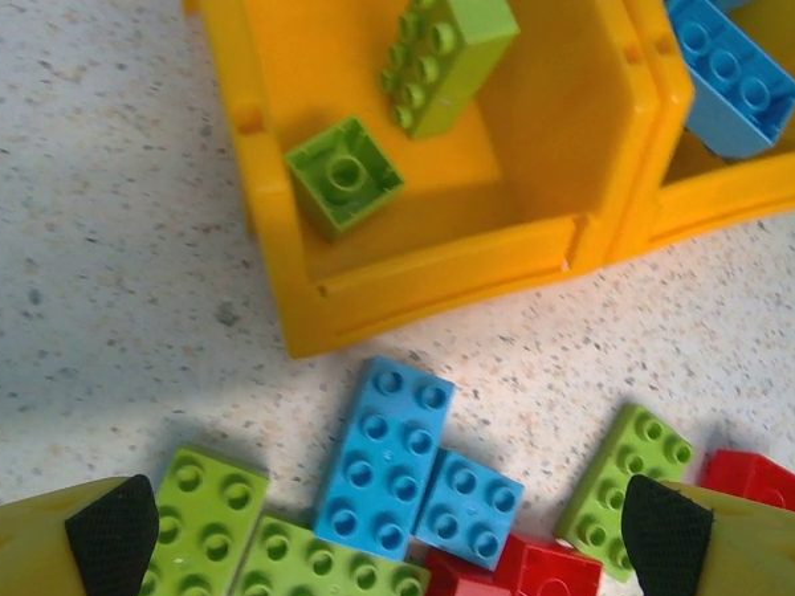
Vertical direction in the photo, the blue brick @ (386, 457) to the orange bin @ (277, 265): up.
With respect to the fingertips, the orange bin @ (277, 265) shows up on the left side of the frame.
